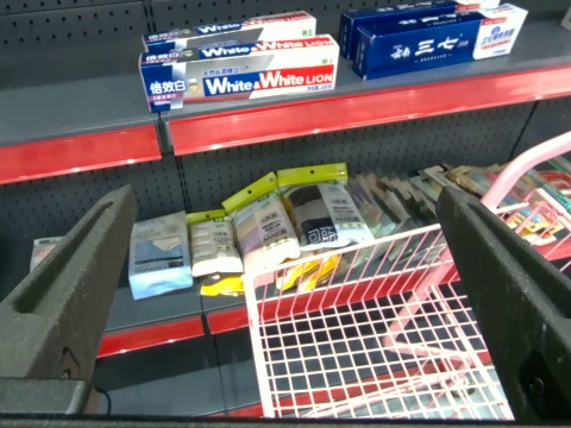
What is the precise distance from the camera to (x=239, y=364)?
1.121 m

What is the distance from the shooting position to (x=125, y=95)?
477 millimetres

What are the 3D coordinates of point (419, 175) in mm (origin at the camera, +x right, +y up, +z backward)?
(344, 101, -1051)

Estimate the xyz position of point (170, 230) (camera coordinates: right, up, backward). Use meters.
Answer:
(-0.250, -0.035, -0.835)

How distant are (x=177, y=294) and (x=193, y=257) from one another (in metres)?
0.079

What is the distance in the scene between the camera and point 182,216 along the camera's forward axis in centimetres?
87.4

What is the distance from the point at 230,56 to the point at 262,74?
4.1 cm

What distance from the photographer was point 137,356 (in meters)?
1.074

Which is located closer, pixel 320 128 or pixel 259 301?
pixel 320 128

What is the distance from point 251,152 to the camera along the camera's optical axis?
87.1 centimetres

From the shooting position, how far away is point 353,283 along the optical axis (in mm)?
749

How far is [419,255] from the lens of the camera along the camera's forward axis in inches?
33.29

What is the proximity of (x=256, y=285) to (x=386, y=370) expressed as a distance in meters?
0.502

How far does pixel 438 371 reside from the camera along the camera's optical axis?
1.026 metres

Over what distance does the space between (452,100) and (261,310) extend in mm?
489

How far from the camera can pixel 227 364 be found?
44.03 inches

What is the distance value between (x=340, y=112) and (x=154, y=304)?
20.16 inches

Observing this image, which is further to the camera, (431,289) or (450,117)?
(450,117)

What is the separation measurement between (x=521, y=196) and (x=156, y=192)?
35.12 inches

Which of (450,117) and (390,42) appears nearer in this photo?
(390,42)

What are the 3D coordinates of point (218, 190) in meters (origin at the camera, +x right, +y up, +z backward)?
(-0.160, 0.055, -0.917)

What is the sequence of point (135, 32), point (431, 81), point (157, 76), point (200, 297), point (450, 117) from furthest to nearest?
1. point (450, 117)
2. point (200, 297)
3. point (135, 32)
4. point (431, 81)
5. point (157, 76)

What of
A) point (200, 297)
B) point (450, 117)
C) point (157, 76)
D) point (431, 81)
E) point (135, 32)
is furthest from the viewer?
point (450, 117)
